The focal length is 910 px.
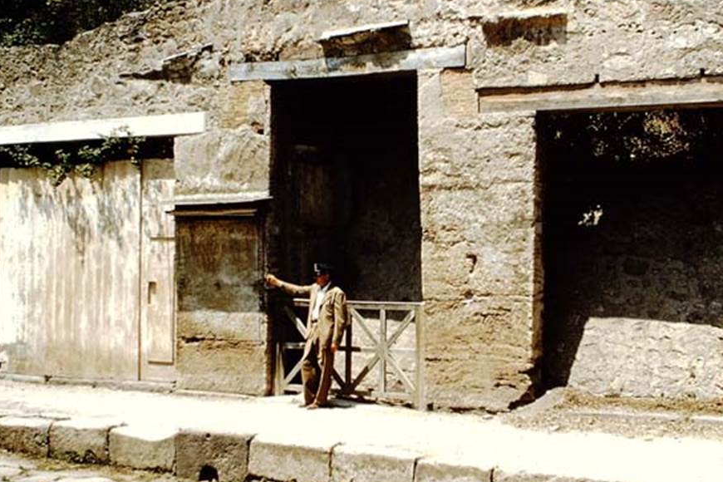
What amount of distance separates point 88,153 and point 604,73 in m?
5.41

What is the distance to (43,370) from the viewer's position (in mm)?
10094

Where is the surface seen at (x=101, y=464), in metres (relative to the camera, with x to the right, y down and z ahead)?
(-2.01, 1.73, 7.06)

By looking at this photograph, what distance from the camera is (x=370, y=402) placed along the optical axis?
8.66 meters

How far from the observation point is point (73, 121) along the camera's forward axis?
32.4ft

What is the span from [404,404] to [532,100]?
3.00 m

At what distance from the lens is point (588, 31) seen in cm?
777

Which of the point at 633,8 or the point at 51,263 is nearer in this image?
the point at 633,8

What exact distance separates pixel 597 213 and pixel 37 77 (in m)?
6.25

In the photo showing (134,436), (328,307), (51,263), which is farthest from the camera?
(51,263)

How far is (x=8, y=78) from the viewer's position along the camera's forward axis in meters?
10.3

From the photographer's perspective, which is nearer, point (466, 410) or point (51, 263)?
point (466, 410)

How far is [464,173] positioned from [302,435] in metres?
2.81

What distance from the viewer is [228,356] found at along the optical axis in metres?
8.96

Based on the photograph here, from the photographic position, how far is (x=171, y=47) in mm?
9389

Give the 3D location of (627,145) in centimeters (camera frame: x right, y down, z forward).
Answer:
(284, -102, 983)

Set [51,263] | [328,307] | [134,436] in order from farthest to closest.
[51,263] → [328,307] → [134,436]

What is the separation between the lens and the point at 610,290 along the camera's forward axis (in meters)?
9.02

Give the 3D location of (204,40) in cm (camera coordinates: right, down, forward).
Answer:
(-159, -204, 924)

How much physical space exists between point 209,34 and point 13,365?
436cm

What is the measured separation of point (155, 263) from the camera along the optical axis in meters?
9.65

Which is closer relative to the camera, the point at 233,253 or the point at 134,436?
the point at 134,436

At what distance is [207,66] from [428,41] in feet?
7.72
